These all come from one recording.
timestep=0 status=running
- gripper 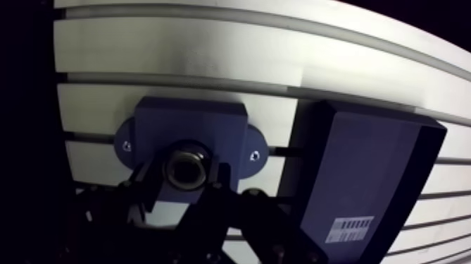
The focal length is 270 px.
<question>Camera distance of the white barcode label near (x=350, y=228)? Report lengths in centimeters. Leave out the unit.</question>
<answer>25.4</answer>
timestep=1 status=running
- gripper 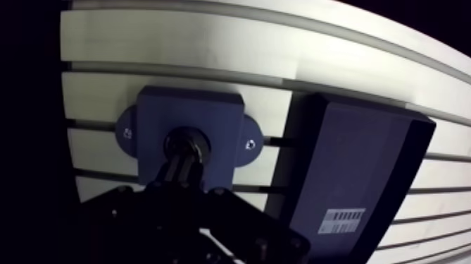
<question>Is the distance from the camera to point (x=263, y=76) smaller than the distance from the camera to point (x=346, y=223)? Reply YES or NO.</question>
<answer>YES</answer>
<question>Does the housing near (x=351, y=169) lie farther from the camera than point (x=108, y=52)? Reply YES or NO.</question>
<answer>YES</answer>
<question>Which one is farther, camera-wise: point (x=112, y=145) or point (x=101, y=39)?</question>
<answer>point (x=112, y=145)</answer>
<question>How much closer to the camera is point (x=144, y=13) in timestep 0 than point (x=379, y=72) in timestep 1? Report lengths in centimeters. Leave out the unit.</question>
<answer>3.8</answer>
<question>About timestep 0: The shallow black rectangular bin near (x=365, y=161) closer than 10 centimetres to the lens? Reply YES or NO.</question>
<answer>NO</answer>
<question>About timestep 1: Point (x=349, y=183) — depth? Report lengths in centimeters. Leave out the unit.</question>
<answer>24.6</answer>
